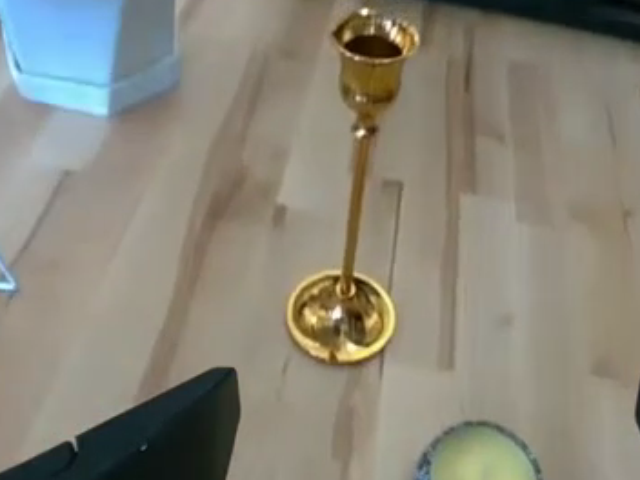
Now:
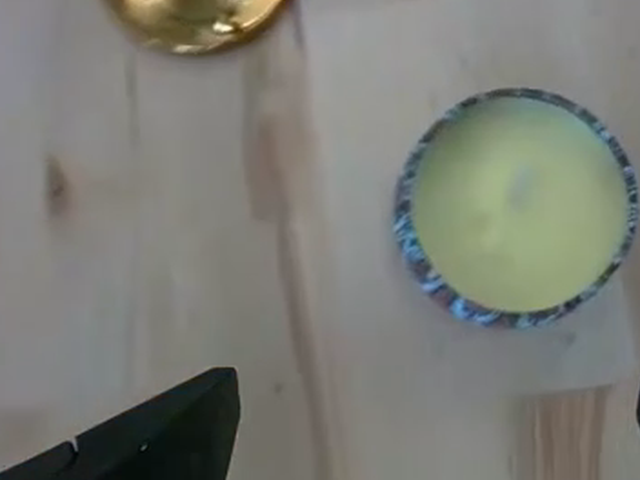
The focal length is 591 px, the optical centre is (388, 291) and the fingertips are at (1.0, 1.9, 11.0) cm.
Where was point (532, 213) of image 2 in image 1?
out of view
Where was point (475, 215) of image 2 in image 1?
out of view
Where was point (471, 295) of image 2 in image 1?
out of view
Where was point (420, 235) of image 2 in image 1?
out of view
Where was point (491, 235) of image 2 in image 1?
out of view
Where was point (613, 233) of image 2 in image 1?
out of view
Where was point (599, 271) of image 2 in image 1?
out of view
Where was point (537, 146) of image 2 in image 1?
[496, 455]
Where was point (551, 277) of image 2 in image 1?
out of view
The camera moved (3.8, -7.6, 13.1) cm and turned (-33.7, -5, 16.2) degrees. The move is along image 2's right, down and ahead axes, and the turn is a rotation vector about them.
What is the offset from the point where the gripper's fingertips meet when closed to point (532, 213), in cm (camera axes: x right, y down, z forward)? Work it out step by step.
Match in image 1: out of view, so can't triangulate
Estimated depth ≈ 15.5 cm
Right of the camera = (x - centre x) × depth / focal length = (532 - 388) × 15.5 / 591 = 3.8 cm
Down from the camera = (y - centre y) × depth / focal length = (213 - 291) × 15.5 / 591 = -2.0 cm
From the fingertips = (right, down, depth) - fingertips = (3.8, -2.0, 15.5) - (1.0, 1.9, 11.0) = (2.8, -3.9, 4.5) cm
Between the fingers? no
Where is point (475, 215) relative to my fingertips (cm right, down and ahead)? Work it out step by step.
Match in image 1: out of view, so can't triangulate
Estimated depth ≈ 15.6 cm
Right of the camera = (x - centre x) × depth / focal length = (475 - 388) × 15.6 / 591 = 2.3 cm
Down from the camera = (y - centre y) × depth / focal length = (215 - 291) × 15.6 / 591 = -2.0 cm
From the fingertips = (right, down, depth) - fingertips = (2.3, -2.0, 15.6) - (1.0, 1.9, 11.0) = (1.3, -3.9, 4.6) cm
Between the fingers? no
